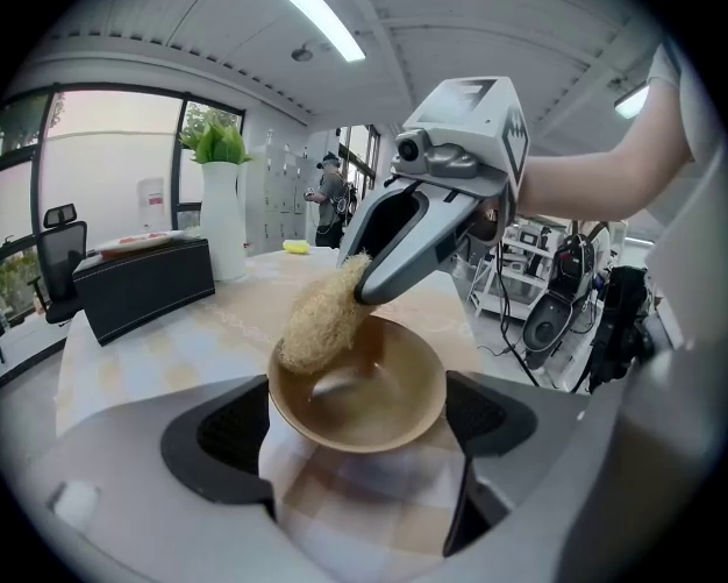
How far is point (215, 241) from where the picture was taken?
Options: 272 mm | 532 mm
272 mm
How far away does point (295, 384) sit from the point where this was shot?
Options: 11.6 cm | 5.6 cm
11.6 cm
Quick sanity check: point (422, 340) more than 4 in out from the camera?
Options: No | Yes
Yes
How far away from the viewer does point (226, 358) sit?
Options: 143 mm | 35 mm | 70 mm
143 mm
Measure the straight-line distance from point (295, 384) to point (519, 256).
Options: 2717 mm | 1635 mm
2717 mm
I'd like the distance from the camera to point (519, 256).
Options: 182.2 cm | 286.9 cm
182.2 cm
